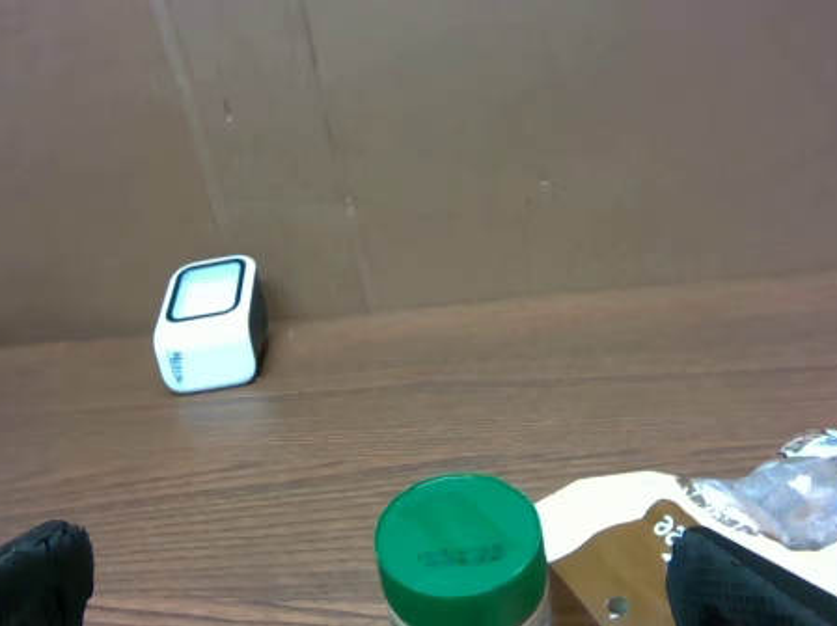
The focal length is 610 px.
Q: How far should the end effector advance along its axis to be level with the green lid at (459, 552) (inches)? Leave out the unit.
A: 3.9
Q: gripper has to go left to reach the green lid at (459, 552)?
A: No
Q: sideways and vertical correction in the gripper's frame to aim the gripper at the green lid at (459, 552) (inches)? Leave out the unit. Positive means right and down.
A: 1.1, 3.8
